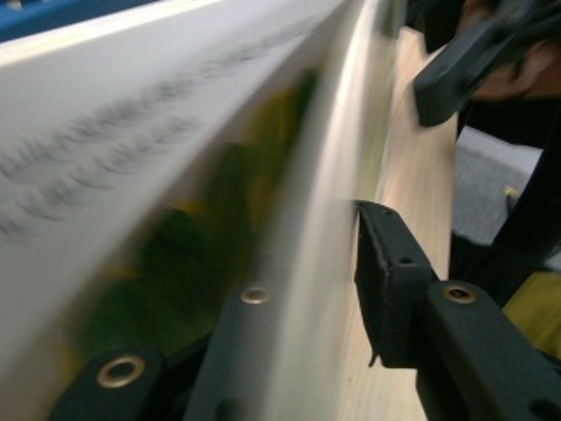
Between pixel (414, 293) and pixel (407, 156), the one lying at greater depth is pixel (407, 156).
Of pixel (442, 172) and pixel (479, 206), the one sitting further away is pixel (479, 206).
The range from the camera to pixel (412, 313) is 6.1 cm.
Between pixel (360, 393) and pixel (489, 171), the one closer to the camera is pixel (360, 393).
